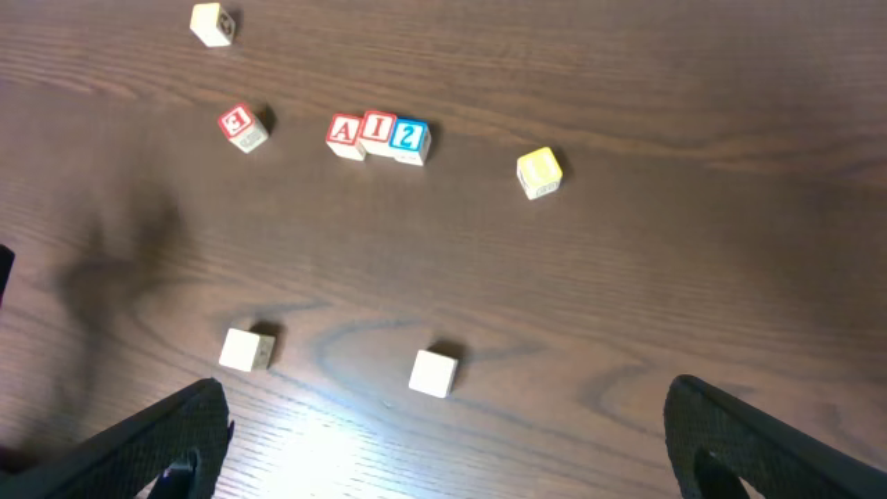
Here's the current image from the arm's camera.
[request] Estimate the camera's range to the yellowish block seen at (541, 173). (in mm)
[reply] 380 mm
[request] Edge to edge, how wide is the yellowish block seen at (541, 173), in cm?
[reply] 3 cm
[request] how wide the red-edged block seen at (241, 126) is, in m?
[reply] 0.03 m
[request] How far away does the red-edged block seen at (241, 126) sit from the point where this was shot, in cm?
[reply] 44 cm
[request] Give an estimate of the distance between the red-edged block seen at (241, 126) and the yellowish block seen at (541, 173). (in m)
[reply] 0.29 m
